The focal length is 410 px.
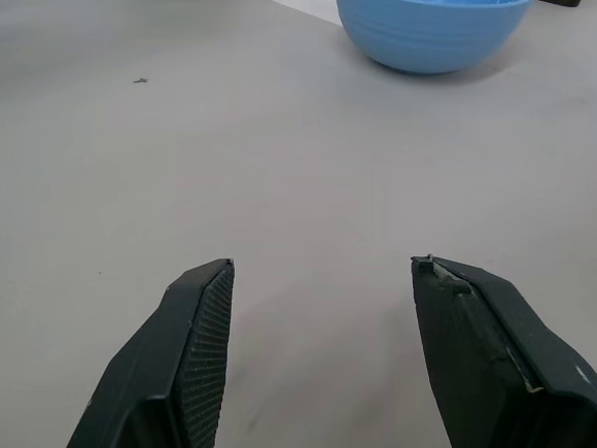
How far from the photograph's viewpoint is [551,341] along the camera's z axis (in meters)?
0.063

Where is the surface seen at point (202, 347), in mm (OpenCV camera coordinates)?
(-17, 21, 69)

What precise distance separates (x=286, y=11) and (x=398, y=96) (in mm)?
172

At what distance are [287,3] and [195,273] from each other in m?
0.368

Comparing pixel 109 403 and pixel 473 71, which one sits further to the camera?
pixel 473 71

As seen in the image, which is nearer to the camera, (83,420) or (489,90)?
(83,420)

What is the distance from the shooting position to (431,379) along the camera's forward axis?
0.088 meters

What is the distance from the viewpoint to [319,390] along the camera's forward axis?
0.093 m

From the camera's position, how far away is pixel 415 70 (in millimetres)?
269

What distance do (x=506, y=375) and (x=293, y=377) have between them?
1.92 inches

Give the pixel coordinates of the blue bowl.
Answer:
[433, 21]

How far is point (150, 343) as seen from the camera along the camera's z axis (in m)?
0.065

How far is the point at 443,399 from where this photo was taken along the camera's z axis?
8.0 centimetres

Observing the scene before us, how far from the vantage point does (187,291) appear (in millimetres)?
77

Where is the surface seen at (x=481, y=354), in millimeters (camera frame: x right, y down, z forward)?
(30, 21, 66)

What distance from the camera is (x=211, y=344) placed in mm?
75

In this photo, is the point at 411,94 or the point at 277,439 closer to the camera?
the point at 277,439

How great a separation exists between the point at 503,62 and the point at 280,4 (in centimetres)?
20.4
